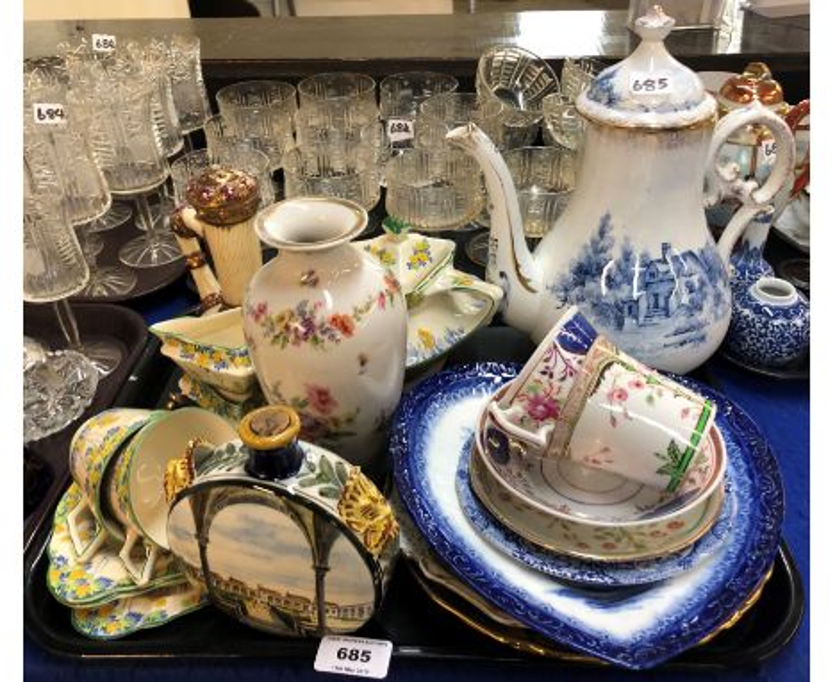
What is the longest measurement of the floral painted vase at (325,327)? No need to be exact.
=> 18 cm.
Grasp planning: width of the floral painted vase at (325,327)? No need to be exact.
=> 10 cm.
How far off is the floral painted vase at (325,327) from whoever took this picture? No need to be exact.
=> 76 cm.
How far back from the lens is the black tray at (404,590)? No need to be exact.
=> 79 cm.
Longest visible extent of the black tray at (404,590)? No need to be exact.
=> 50 cm.
